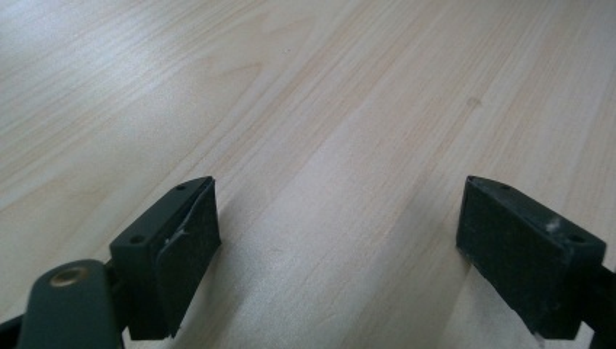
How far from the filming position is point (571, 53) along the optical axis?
149 mm

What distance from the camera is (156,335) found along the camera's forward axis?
0.204ft

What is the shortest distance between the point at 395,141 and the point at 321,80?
43 millimetres

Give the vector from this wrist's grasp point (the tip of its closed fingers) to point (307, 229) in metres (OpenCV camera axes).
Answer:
(-0.010, 0.011, -0.008)

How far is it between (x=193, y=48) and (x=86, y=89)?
1.95 inches

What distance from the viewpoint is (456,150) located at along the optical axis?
12.1cm

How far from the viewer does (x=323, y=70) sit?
0.465 ft

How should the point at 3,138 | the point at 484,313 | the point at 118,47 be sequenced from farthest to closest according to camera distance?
the point at 118,47
the point at 3,138
the point at 484,313

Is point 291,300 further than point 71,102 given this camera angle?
No

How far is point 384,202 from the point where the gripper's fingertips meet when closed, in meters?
0.017

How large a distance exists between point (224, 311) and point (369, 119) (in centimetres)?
8.7

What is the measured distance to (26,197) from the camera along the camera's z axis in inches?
4.36

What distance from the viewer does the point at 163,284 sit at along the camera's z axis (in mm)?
62

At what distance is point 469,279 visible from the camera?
9.7 centimetres

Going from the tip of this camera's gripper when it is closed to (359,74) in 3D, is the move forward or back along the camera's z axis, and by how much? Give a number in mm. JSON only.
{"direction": "forward", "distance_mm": 27}

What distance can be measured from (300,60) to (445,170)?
0.262 ft

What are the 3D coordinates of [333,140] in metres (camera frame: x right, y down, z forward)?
(0.010, -0.013, 0.123)

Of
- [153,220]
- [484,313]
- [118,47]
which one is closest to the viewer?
[153,220]

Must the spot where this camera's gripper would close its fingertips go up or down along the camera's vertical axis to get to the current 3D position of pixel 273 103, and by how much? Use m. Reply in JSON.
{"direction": "up", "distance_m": 0.037}

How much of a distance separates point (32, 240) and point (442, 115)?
0.509ft

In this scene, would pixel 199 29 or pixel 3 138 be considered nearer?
pixel 3 138

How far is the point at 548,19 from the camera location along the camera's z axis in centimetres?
16.2

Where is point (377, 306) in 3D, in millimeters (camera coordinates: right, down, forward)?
(20, 39, 93)

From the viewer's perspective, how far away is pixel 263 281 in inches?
3.82

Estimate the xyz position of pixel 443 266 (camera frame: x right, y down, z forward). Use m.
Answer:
(0.043, 0.029, 0.099)

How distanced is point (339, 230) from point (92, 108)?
0.114 metres
